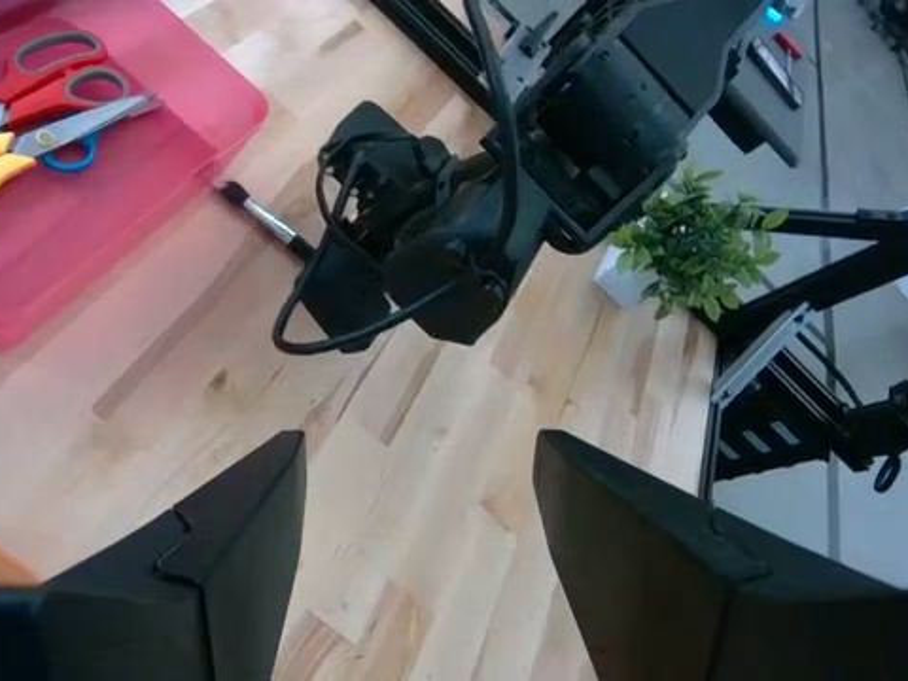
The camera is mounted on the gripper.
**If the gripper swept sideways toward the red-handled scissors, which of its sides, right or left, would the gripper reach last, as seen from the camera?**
Left

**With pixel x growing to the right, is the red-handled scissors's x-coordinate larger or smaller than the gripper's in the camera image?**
Smaller

